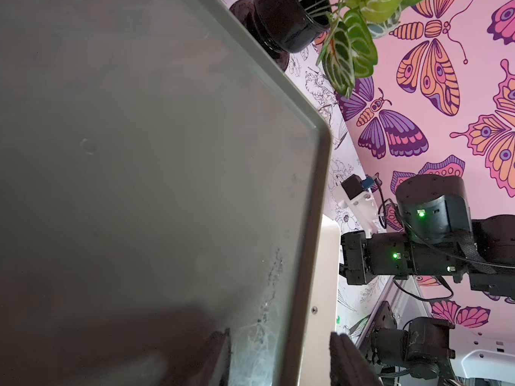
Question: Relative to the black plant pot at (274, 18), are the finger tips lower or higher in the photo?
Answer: lower

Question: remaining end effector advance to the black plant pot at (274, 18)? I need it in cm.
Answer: 29.8 cm

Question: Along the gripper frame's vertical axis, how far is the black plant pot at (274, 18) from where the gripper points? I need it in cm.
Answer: up by 13.4 cm

